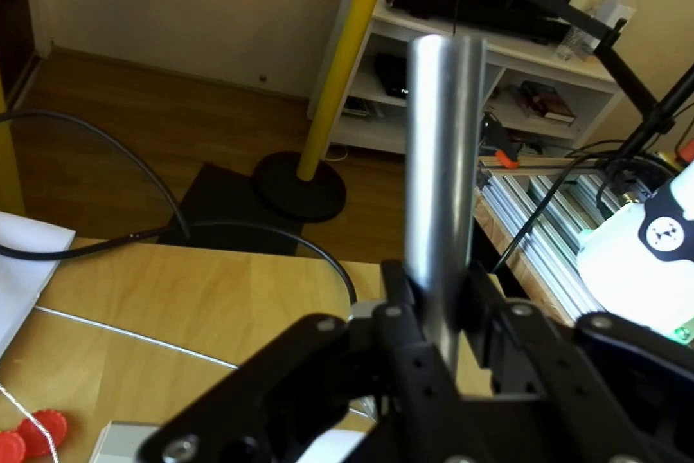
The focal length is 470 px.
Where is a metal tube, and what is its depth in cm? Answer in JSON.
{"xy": [445, 154], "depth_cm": 13.3}
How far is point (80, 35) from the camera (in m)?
1.73
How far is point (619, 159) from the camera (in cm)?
74.8
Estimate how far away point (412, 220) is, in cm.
14.6
